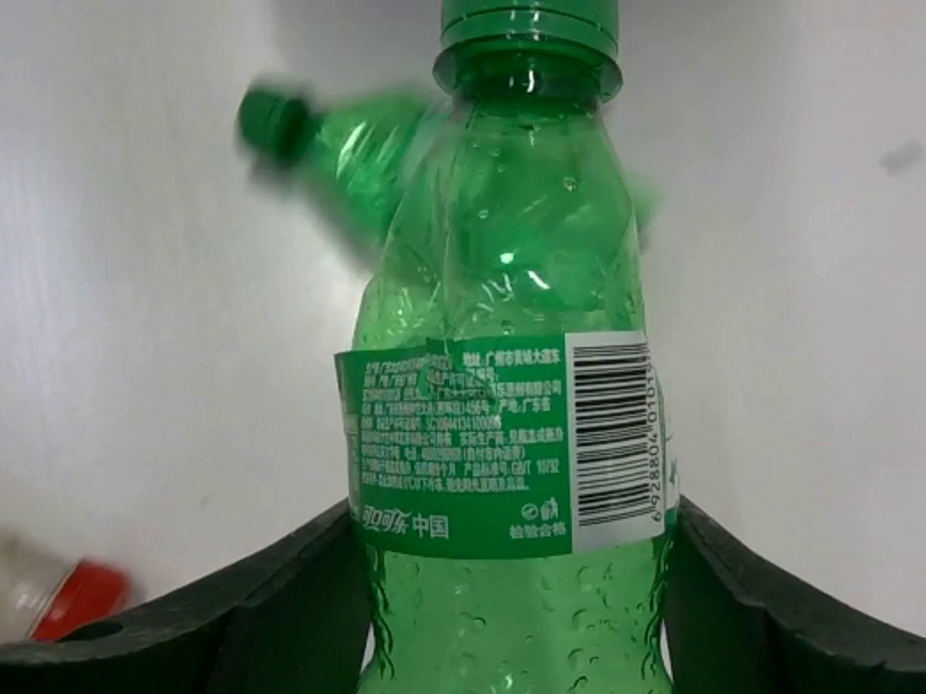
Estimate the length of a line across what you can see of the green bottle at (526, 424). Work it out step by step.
True size ≈ 5.2 cm
Endpoints: (345, 429), (662, 422)
Size in the image = √((662 - 345)² + (429 - 422)²) = 317 px
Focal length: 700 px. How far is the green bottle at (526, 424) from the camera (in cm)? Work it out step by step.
Depth = focal length × true size / size in the image = 700 × 5.2 / 317 = 11.5 cm
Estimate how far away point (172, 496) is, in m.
0.28
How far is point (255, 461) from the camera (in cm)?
28.5
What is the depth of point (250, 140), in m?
0.28
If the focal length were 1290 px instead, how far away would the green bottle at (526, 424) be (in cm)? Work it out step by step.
Depth = focal length × true size / size in the image = 1290 × 5.2 / 317 = 21.2 cm
